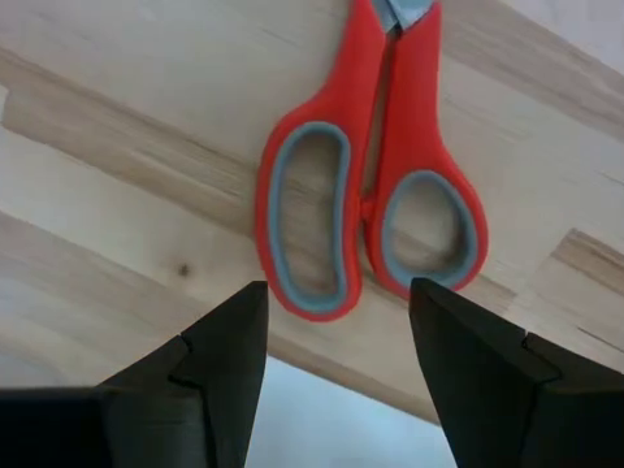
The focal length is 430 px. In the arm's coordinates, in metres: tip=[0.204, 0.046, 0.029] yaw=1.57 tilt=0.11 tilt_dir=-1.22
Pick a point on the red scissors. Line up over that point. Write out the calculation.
Red scissors: pixel (337, 115)
Going straight down, the gripper lands at: (350, 246)
Gap right in the image ≈ -0.006 m
Gap up in the image ≈ 0.042 m
Image right, in the arm's axes = (cos(yaw), sin(yaw)) = (cos(1.57), sin(1.57)) = (0.001, 1.000)
Image up, in the arm's axes = (-sin(yaw), cos(yaw)) = (-1.000, 0.001)
Move = gap right · image right + gap up · image up = -0.006 · (0.001, 1.000) + 0.042 · (-1.000, 0.001) = (-0.042, -0.006) m
Goal = tip + move = (0.204, 0.046) + (-0.042, -0.006) = (0.162, 0.040) m
Distance to move = √((-0.042)² + (-0.006)²) = 0.042 m
Lined up before moving (within 0.02 m)? 0.042 ≥ 0.02, so no
